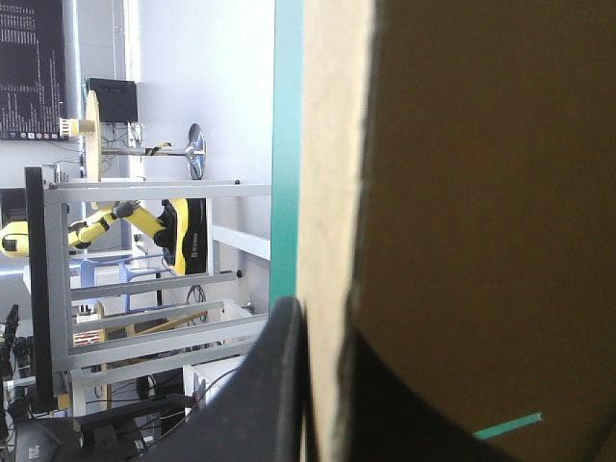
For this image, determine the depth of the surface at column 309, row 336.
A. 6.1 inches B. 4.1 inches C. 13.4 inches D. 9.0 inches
B. 4.1 inches
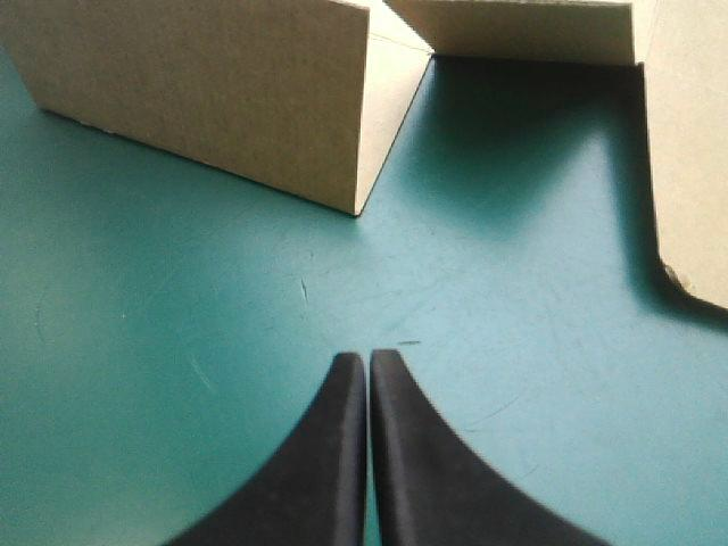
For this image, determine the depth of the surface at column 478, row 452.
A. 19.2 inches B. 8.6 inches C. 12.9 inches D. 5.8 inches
B. 8.6 inches
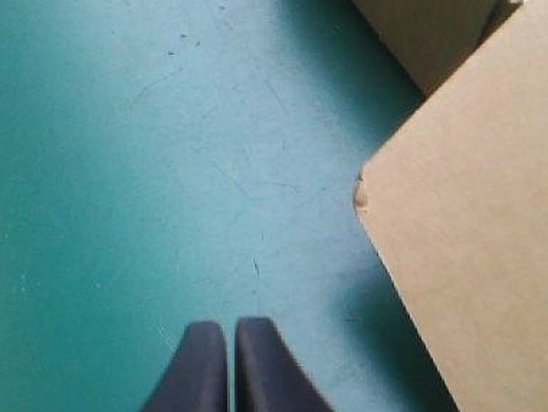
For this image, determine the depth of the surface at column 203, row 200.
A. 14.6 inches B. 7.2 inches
A. 14.6 inches
